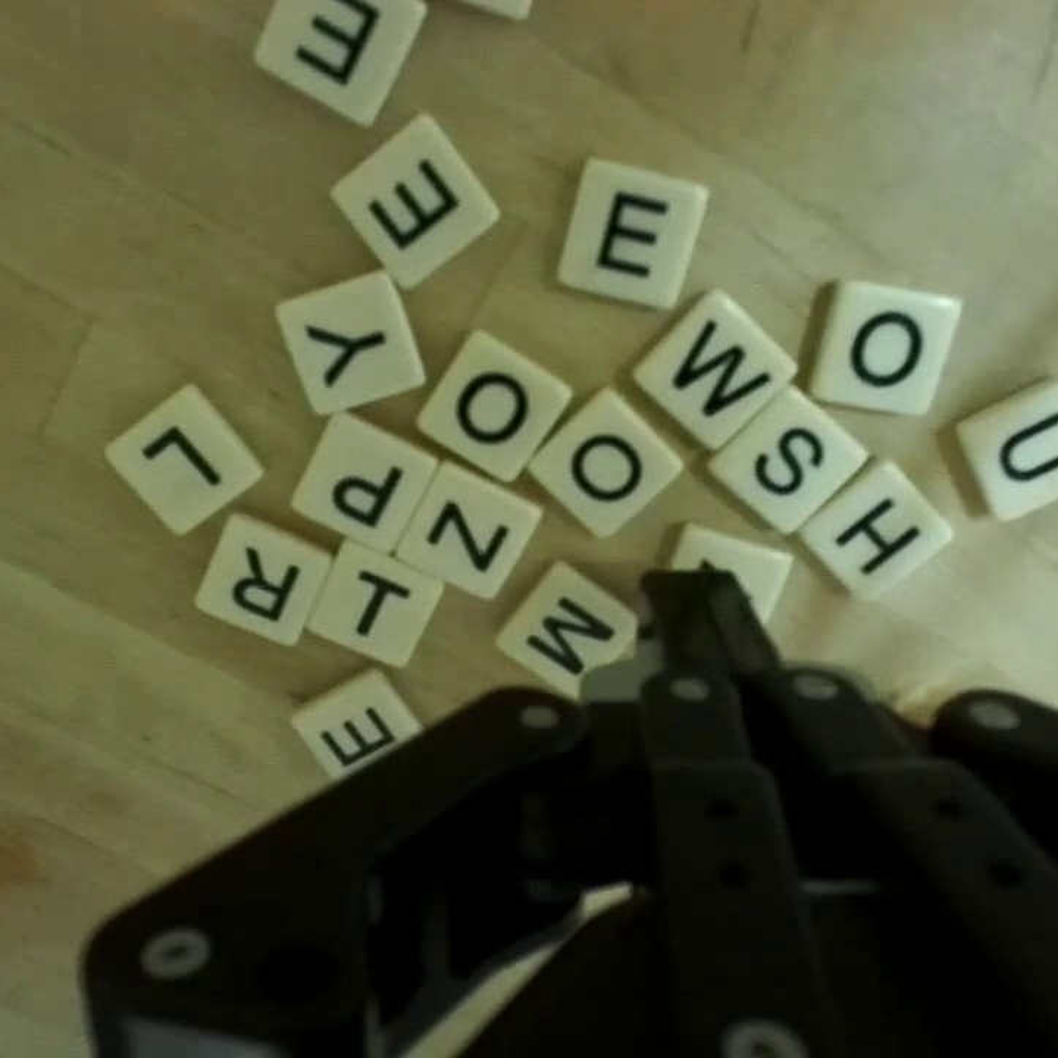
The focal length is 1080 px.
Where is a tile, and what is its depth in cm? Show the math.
Pixel: (418, 207)
Opposite edges: (375, 151), (455, 253)
Size in pixels = √((455 − 375)² + (253 − 151)²) = 130 px
Actual size ≈ 1.8 cm
Distance = focal length × actual size / size in pixels = 1080 × 1.8 / 130 = 15.0 cm
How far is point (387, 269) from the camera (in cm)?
16.4
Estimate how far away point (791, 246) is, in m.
0.164
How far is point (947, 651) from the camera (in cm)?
18.9
